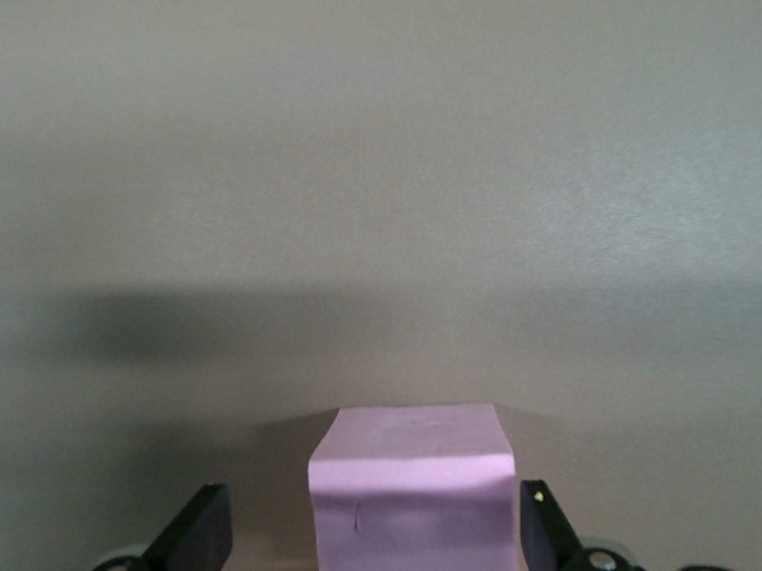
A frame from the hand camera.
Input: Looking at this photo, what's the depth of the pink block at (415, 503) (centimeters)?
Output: About 14.5 centimeters.
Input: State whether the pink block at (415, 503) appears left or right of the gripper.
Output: Right.
